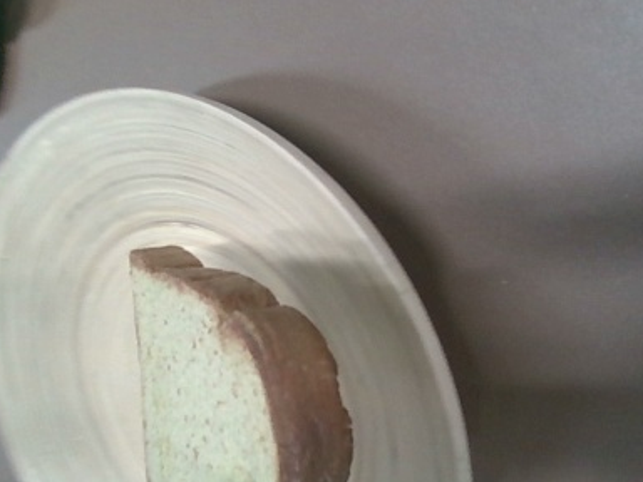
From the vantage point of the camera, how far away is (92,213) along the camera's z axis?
31.5cm

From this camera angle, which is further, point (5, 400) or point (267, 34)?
point (5, 400)

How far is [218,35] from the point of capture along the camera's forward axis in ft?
0.948

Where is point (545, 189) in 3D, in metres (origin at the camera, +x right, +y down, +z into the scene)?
(0.077, -0.017, 0.223)

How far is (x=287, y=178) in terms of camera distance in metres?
0.239

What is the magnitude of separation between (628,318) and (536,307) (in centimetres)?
3.1

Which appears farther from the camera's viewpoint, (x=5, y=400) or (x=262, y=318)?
(x=5, y=400)

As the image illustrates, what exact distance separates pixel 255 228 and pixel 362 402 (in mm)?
84

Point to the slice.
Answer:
(238, 412)

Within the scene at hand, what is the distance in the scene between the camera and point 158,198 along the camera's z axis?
29.5 cm

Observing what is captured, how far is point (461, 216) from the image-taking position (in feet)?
0.794

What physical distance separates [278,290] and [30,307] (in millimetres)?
161

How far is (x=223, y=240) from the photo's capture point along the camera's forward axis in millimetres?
286

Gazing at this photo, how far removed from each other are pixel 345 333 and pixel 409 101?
9.2cm

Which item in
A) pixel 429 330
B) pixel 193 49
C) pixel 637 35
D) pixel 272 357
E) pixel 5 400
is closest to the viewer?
pixel 272 357

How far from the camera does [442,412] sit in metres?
0.231

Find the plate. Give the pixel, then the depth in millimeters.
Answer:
[67,312], 349 millimeters

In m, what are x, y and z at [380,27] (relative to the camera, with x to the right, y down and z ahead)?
(0.022, -0.079, 0.247)

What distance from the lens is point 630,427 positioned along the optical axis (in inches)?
8.68
